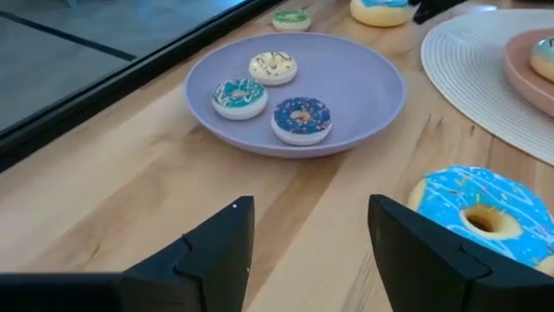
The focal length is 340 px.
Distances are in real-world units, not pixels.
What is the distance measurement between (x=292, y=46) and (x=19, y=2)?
10.287 ft

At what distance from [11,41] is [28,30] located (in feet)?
0.472

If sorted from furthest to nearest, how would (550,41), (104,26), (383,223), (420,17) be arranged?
(104,26)
(420,17)
(550,41)
(383,223)

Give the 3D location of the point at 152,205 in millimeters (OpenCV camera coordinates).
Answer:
(-85, 33, 232)

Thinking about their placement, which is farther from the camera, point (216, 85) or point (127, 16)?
point (127, 16)

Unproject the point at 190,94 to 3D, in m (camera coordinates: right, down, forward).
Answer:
(-0.074, -0.052, 0.288)

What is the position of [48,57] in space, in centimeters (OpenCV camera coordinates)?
(-130.4, -55.9, 193.1)

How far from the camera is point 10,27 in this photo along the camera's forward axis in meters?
2.237

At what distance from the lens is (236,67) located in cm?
33.9

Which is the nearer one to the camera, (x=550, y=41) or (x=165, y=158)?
(x=165, y=158)

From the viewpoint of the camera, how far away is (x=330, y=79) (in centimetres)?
32.8

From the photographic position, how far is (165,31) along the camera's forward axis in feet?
7.067

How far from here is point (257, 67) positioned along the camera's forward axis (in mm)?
323

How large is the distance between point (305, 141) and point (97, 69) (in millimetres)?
1911

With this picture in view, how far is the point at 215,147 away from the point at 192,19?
227.2 centimetres

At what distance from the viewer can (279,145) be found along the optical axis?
264mm

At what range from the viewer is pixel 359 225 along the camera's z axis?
21.4 cm

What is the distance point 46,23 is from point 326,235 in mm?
2780

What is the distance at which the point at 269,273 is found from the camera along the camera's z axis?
0.193 m

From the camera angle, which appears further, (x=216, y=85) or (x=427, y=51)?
(x=427, y=51)

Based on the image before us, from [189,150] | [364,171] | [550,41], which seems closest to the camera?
[364,171]

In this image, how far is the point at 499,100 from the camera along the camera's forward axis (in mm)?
303

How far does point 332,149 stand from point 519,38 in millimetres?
269
